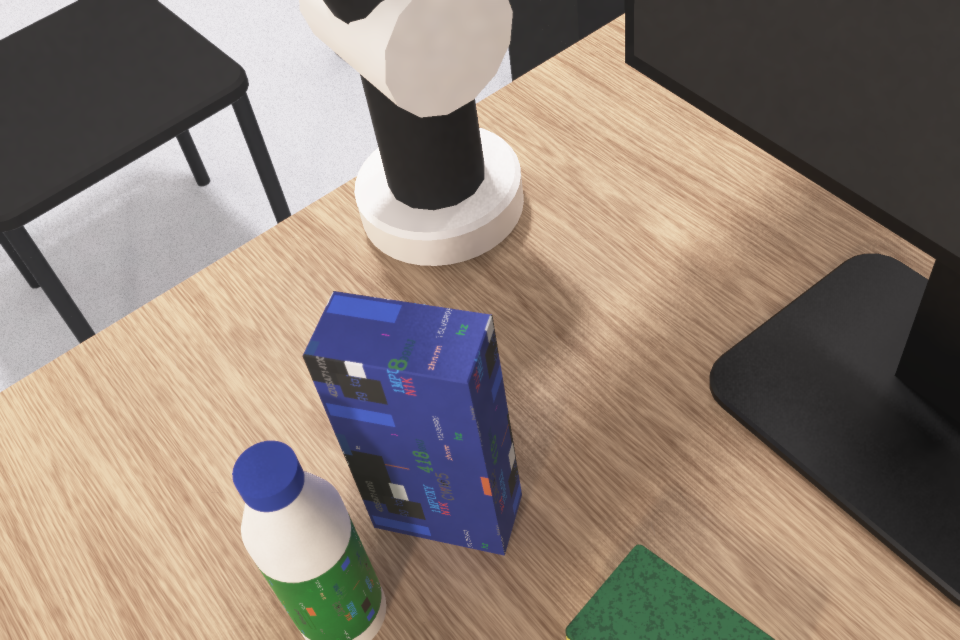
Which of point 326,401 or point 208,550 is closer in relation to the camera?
point 326,401

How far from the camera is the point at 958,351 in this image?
0.57 metres

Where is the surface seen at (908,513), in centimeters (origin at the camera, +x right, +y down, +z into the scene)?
(24.1, 10.9, 56.7)

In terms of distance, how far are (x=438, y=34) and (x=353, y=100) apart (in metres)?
1.64

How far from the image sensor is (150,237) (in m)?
2.00

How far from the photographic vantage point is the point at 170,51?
1584 millimetres

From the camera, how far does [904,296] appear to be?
66.2cm

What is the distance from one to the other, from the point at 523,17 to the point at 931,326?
1417mm

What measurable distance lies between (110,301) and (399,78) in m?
1.45

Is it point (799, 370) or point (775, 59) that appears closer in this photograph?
point (775, 59)

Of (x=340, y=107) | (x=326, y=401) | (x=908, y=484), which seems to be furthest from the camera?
(x=340, y=107)

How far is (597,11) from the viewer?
1.75m

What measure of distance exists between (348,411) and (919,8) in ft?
1.07

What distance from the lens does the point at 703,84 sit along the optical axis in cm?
60.4

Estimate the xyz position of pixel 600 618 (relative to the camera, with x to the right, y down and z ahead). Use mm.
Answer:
(63, 156, 529)

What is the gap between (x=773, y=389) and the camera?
0.63m

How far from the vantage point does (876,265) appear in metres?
0.68
